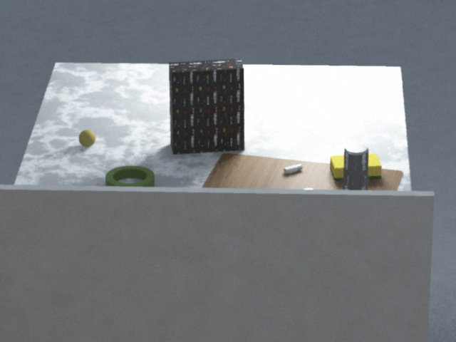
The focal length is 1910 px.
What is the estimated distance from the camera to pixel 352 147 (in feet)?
13.444

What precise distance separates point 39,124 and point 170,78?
39.8 cm

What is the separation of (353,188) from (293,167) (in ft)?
0.745

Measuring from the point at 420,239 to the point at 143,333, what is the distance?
1.883 feet

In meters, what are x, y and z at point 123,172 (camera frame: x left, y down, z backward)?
(0.233, 0.002, -4.271)

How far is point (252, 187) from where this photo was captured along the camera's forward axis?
13.890 ft

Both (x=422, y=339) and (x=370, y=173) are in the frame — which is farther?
(x=370, y=173)

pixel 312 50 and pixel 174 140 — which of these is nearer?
pixel 174 140

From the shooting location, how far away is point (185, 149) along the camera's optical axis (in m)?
4.391

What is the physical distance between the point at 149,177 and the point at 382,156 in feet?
1.804

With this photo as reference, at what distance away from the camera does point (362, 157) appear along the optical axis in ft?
13.388

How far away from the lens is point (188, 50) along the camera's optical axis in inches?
285.51

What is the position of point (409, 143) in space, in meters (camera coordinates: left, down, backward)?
(-0.614, -0.093, -6.474)

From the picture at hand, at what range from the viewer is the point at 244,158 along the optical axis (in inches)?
171.99

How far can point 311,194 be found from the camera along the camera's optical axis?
3589 mm

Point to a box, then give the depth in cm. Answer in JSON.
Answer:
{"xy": [206, 106], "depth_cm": 435.2}

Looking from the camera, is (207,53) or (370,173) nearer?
(370,173)

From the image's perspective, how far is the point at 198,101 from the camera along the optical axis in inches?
171.02

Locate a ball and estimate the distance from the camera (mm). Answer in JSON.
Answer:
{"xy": [87, 138], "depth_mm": 4410}
